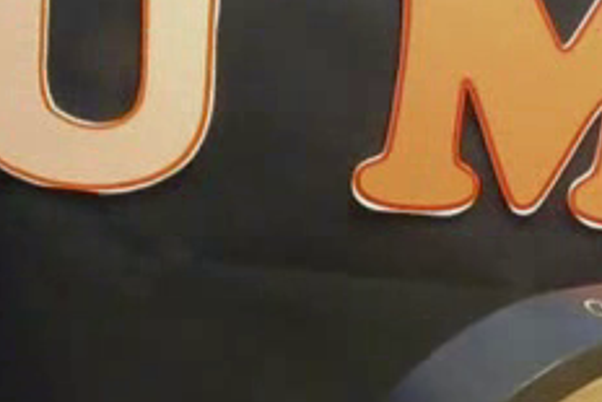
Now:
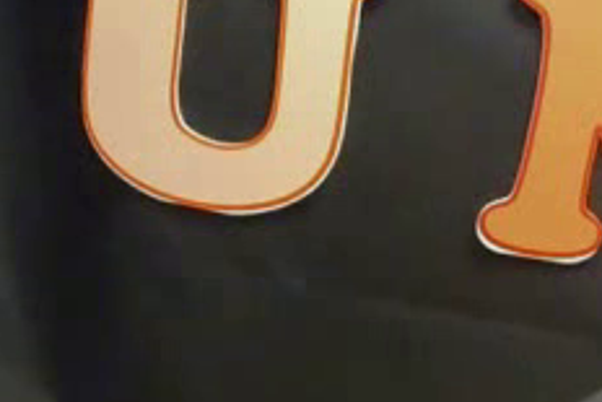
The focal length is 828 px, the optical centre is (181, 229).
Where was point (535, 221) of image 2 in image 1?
[410, 177]
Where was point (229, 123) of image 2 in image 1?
[99, 102]
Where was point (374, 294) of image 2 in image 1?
[257, 262]
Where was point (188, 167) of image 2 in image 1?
[61, 149]
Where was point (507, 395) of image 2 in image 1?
[399, 352]
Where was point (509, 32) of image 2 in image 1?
out of view
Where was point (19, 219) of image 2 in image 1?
out of view
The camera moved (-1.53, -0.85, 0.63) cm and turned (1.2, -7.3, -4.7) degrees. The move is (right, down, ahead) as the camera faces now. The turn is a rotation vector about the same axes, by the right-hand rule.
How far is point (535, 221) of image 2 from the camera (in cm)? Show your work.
In image 1: (410, 177)
Lens distortion: too large to triangulate
Depth ≈ 73.1 cm
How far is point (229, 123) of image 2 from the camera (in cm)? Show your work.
In image 1: (99, 102)
Lens distortion: too large to triangulate
Depth ≈ 83.1 cm
